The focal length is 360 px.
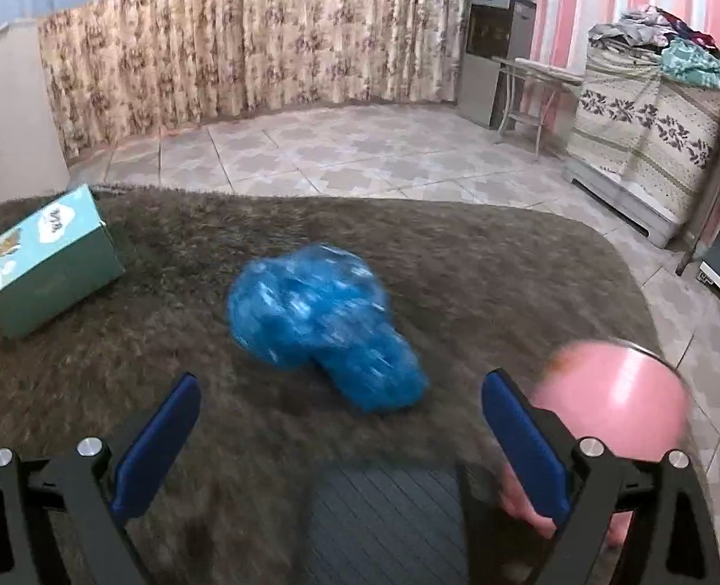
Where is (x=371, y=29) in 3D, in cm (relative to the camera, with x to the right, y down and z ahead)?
(10.6, -172.1, 190.8)

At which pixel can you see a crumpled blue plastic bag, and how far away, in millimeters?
(323, 324), 150 millimeters

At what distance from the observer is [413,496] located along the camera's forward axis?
126 millimetres

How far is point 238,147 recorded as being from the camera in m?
1.651

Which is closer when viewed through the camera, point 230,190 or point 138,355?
point 138,355

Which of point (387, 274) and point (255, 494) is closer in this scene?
point (255, 494)

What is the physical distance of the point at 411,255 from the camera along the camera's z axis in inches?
9.40

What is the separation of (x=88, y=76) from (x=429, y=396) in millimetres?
2296

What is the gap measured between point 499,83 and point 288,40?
140.7 cm

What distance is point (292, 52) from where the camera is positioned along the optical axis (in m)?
1.834

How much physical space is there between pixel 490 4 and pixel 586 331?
8.504 feet

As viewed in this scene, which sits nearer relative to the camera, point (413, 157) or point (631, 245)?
point (631, 245)

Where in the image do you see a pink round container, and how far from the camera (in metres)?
[615,397], 0.104 metres

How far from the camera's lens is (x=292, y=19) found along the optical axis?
1.674 m

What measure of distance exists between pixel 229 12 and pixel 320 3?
56.7 cm

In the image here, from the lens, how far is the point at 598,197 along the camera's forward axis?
5.054 ft

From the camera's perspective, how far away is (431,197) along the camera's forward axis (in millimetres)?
1384

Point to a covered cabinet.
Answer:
(646, 143)

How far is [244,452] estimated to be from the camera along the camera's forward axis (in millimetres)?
149

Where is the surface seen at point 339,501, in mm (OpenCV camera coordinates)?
(-7, 83, 125)
